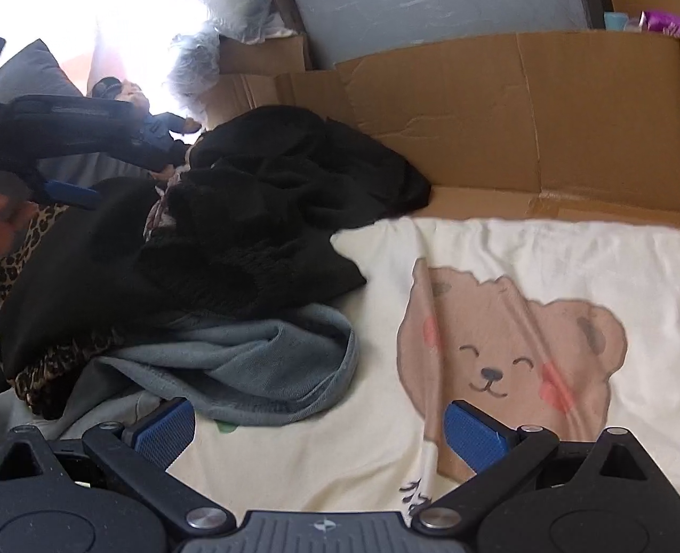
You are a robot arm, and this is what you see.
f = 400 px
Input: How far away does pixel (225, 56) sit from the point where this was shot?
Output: 620 mm
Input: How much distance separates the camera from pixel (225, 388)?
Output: 302 mm
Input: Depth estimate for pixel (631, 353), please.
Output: 219 mm
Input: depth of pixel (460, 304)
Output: 311 mm
